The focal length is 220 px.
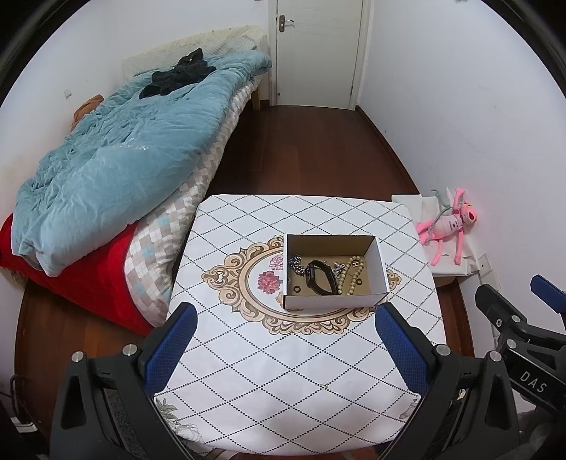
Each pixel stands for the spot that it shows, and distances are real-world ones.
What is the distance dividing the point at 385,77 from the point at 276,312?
1.90m

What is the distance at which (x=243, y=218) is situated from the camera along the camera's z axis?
50.7cm

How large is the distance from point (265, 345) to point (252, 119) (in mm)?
1975

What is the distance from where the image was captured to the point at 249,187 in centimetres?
122.3

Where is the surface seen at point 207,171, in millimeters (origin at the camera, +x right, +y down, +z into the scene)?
(-248, -221, 645)

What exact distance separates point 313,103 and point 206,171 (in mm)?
1923

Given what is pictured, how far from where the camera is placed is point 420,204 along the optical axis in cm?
87.4

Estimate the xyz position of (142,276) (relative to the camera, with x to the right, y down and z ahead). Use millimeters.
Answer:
(-308, 78, 392)

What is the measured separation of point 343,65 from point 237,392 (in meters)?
2.47

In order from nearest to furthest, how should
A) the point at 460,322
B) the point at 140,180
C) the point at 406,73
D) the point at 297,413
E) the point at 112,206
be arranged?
the point at 297,413 → the point at 112,206 → the point at 140,180 → the point at 460,322 → the point at 406,73

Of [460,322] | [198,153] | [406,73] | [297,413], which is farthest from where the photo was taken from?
[406,73]

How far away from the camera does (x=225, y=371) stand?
31.4cm

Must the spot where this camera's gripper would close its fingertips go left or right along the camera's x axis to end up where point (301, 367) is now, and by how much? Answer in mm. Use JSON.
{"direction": "right", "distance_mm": 29}

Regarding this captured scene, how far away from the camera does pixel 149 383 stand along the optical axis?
0.05 metres

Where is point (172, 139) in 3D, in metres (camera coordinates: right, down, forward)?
(-0.304, -0.272, 0.487)

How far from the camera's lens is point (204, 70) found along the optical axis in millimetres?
1060

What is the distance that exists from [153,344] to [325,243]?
37.3 centimetres

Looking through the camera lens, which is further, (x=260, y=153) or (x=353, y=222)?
(x=260, y=153)

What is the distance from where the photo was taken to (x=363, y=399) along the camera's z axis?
0.931 feet

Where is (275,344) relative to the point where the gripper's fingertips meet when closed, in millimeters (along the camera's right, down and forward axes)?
(-15, 147, 217)

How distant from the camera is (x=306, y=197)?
552 millimetres

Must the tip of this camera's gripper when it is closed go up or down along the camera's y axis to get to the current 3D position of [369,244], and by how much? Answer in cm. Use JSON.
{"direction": "up", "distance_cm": 2.6}

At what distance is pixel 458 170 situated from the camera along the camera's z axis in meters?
0.75

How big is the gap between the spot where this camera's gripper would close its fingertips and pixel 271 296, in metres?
0.28

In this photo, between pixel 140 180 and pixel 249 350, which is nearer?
pixel 249 350

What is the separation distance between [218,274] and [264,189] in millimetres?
872

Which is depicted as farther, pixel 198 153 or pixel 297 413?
pixel 198 153
